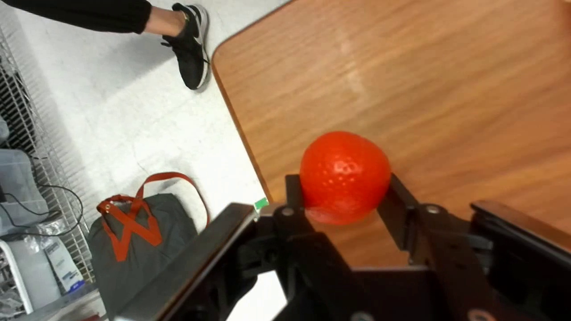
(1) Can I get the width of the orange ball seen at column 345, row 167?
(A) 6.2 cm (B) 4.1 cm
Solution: B
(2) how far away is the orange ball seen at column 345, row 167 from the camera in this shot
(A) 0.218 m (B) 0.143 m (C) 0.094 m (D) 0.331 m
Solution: B
